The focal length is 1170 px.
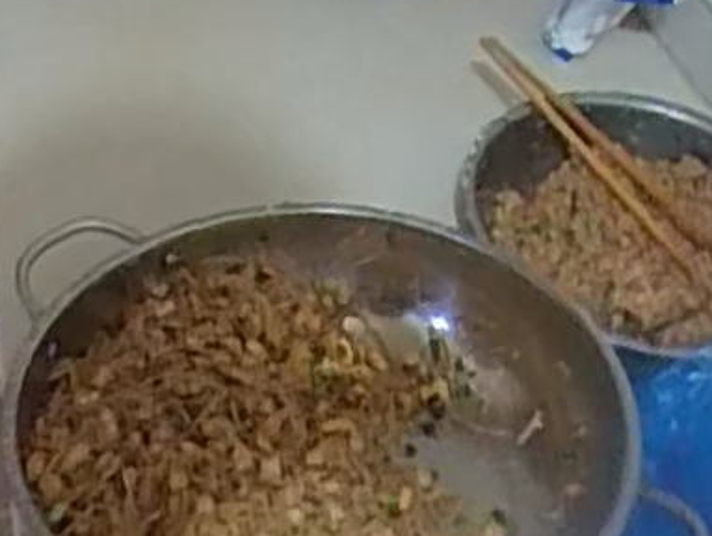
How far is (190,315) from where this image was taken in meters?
0.695

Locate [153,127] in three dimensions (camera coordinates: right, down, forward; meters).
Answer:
(-0.206, -0.142, 1.172)

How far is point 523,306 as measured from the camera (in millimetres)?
737

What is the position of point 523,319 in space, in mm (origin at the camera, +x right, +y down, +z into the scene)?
(102, 30, 736)

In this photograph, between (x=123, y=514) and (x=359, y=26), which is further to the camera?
(x=359, y=26)

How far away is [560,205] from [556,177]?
0.022 meters

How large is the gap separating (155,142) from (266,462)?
0.612 m

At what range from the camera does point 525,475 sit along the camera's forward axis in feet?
2.242

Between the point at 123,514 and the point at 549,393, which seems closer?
the point at 123,514

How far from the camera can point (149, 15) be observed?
109.2 cm

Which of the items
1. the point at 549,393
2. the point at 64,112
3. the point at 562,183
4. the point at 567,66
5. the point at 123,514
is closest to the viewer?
the point at 123,514

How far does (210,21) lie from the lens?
112.8 centimetres

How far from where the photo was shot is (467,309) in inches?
29.45

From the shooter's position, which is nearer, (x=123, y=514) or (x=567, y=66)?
(x=123, y=514)

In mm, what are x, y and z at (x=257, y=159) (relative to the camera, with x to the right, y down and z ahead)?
(-102, -112, 1206)

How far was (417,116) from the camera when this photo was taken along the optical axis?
3.780 ft

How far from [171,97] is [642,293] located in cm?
55.4

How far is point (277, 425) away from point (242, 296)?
8.6 cm

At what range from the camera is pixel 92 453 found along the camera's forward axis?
2.048ft

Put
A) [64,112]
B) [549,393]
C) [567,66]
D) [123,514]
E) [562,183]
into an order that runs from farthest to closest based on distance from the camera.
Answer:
[64,112]
[567,66]
[562,183]
[549,393]
[123,514]

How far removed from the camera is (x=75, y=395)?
65.5cm

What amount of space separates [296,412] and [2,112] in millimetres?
621

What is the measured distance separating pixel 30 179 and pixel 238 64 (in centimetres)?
24.6
